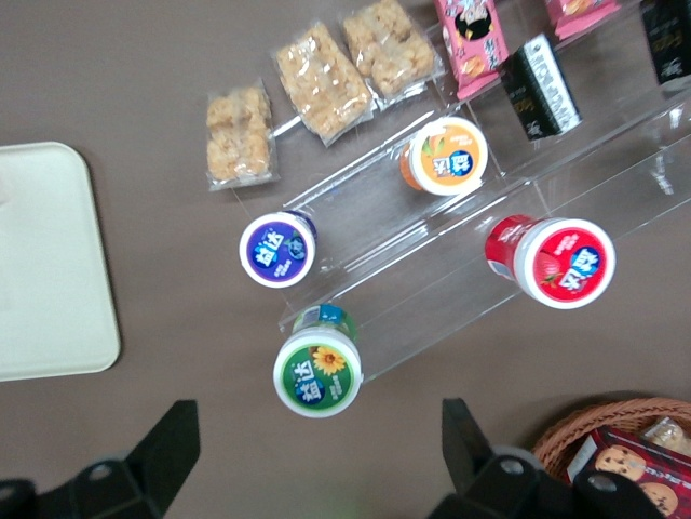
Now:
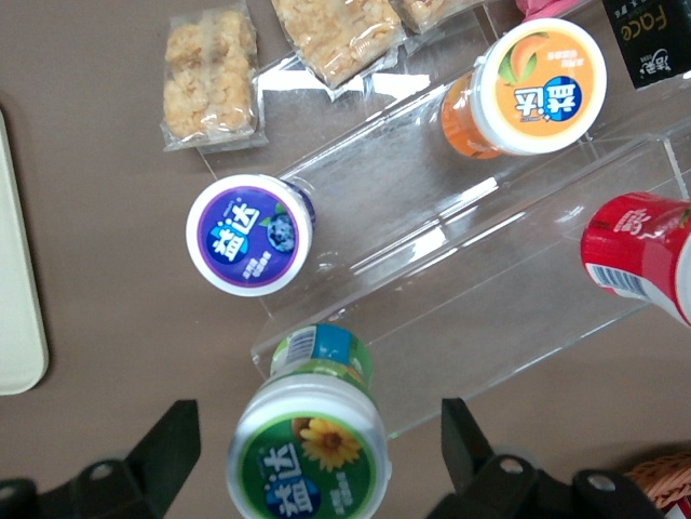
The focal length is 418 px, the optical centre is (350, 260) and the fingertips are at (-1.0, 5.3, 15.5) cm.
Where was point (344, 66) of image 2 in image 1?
[334, 127]
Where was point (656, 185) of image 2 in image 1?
[531, 209]
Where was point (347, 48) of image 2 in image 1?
[335, 114]
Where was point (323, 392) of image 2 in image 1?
[324, 333]
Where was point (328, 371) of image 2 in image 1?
[328, 325]
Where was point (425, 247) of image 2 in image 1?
[391, 252]
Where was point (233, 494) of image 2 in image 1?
[278, 390]
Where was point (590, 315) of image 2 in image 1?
[495, 292]
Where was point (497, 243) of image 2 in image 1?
[433, 249]
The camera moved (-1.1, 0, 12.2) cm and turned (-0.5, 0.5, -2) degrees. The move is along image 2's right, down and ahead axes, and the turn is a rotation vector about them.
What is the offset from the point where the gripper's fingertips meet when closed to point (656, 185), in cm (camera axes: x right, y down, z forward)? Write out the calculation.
Same point in image 1: (531, 209)
Lens distortion: small
Without the rotation = (531, 209) rotated by (0.5, -0.5, 2) degrees = (529, 212)
Parallax in x = 529 - 656 = -127 px
Pixels from centre = 529 - 350 = 179 px
Depth = (focal length × move right - pixels from centre × move ahead) / parallax = (418 × (-1.1) - 179 × 12.2) / (-127) = (-459.8 - 2183.8) / (-127) = -2643.6 / (-127) = 20.8 cm
Right of the camera ≈ 15.5 cm
Down from the camera ≈ -3.8 cm
From the fingertips = (right, down, depth) - fingertips = (15.5, -3.8, 20.8) - (-1.0, 5.3, 15.5) = (16.5, -9.1, 5.3) cm
Between the fingers? no
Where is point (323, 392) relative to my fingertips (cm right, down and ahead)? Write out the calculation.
Same point in image 1: (324, 333)
Lens distortion: small
Without the rotation = (324, 333) rotated by (0.5, -0.5, 2) degrees = (318, 328)
Parallax in y = 328 - 392 = -64 px
Pixels from centre = 328 - 260 = 68 px
Depth = (focal length × move down - pixels from centre × move ahead) / parallax = (418 × 0 - 68 × 12.2) / (-64) = (0 - 829.6) / (-64) = -829.6 / (-64) = 13.0 cm
Right of the camera = (x - centre x) × depth / focal length = (323 - 350) × 13.0 / 418 = -0.8 cm
Down from the camera = (y - centre y) × depth / focal length = (392 - 260) × 13.0 / 418 = 4.1 cm
From the fingertips = (right, down, depth) - fingertips = (-0.8, 4.1, 13.0) - (-1.0, 5.3, 15.5) = (0.2, -1.2, -2.5) cm
Between the fingers? maybe
